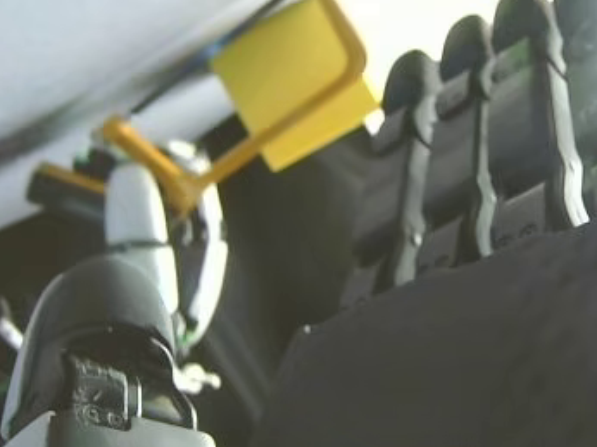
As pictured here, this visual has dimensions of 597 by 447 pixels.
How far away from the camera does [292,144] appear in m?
0.477

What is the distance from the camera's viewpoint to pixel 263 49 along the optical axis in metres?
0.462

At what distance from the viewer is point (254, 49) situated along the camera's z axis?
1.522 feet

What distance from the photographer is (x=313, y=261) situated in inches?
39.77

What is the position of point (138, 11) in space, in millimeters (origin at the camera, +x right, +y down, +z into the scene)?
(-79, -108, 303)

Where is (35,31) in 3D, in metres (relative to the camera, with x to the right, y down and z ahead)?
(-0.112, -0.084, 0.269)

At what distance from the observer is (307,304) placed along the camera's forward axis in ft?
3.328

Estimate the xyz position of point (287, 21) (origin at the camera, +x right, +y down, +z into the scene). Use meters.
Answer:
(-0.009, -0.161, 0.453)

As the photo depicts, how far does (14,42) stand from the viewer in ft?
0.888

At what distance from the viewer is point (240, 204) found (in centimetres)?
106.0

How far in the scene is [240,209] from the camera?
1.061 m

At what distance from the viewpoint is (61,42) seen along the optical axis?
0.969 ft
